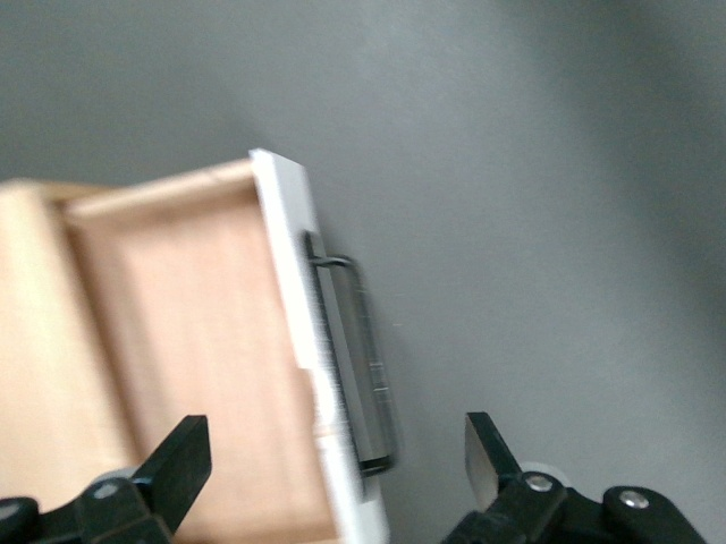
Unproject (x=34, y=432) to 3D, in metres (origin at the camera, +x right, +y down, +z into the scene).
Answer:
(-0.228, 0.107, 0.300)

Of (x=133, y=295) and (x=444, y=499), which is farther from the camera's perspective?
(x=444, y=499)

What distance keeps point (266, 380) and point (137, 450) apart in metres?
0.102

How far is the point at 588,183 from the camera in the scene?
1.366 ft

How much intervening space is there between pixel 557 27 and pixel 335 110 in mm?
222

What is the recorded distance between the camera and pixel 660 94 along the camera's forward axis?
0.396 metres

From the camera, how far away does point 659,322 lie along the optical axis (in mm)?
422

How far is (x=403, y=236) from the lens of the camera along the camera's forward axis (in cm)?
45.3

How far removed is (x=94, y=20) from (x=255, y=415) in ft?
1.499

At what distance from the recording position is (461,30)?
0.416 m

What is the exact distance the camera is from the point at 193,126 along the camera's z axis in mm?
473

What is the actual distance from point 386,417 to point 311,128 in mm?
296

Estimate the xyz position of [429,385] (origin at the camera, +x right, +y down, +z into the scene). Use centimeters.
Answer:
(6.7, 11.7, 47.0)

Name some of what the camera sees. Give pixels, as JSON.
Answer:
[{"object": "handle", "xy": [376, 366]}]

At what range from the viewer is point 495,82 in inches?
16.45

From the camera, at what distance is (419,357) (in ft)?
1.534

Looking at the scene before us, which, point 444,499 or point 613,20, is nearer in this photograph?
point 613,20

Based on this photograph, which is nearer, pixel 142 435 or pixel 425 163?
pixel 142 435
